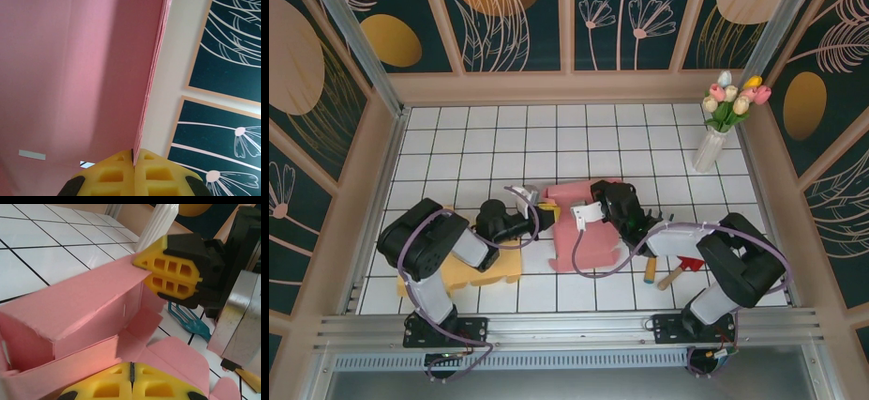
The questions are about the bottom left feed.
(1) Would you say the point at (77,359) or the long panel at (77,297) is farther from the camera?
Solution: The long panel at (77,297).
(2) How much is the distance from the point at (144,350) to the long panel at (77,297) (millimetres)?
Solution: 156 millimetres.
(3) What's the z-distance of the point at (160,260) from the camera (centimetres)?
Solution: 16.0 centimetres.
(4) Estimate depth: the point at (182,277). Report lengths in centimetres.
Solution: 15.3 centimetres.
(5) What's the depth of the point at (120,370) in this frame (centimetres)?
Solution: 8.1 centimetres.
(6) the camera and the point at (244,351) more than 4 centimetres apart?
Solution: Yes.
